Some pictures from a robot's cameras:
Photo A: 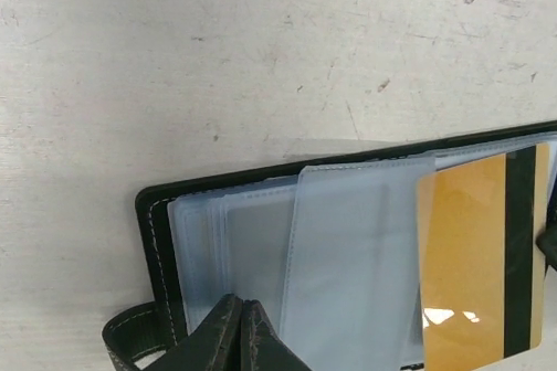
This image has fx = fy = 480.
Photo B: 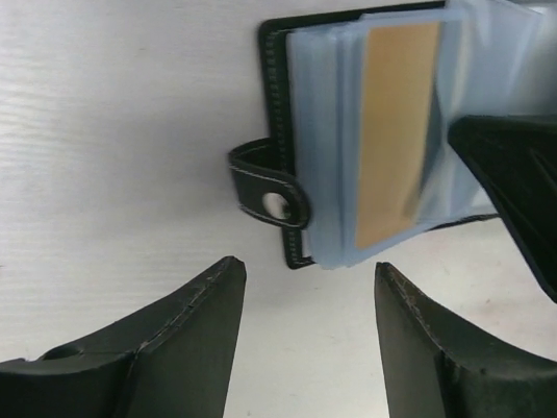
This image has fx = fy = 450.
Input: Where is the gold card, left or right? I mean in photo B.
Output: Right
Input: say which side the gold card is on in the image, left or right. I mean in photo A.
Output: Right
